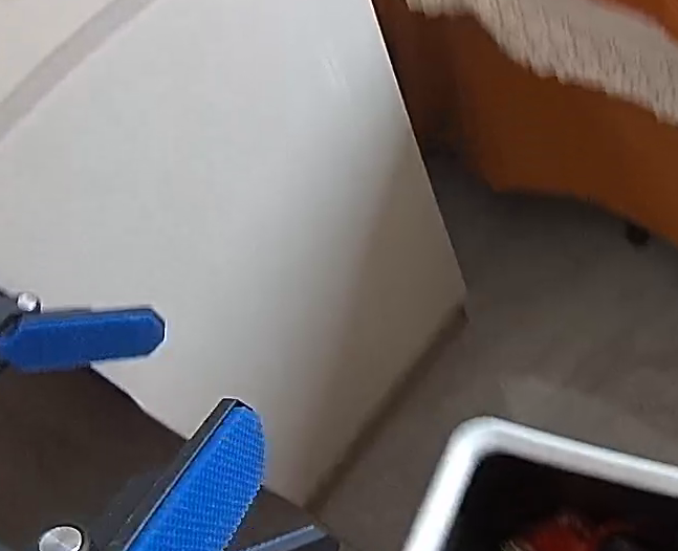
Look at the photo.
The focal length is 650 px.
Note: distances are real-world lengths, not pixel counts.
Operator: Give an estimate of the distance between the point at 586,525 and the point at 213,124. No need to be exact. Use a full sentence.
Robot: The direct distance between the point at 586,525 and the point at 213,124 works out to 48 centimetres.
Operator: From the camera, how far is the point at 605,242? No need to be exact. Use a full sentence.
Robot: In camera coordinates, the point at 605,242 has a depth of 83 centimetres.
Operator: What's the camera depth reading for the point at 384,419? No need to be exact. Tell me briefly.
Robot: The depth of the point at 384,419 is 80 centimetres.
Operator: What's the depth of the point at 213,124 in this frame? No need to be exact. Tell me briefly.
Robot: The camera depth at the point at 213,124 is 41 centimetres.
Operator: If I'm looking through this camera, how far away is the point at 144,48? No need to be exact. Use a full sentence.
Robot: The distance between the lens and the point at 144,48 is 34 centimetres.
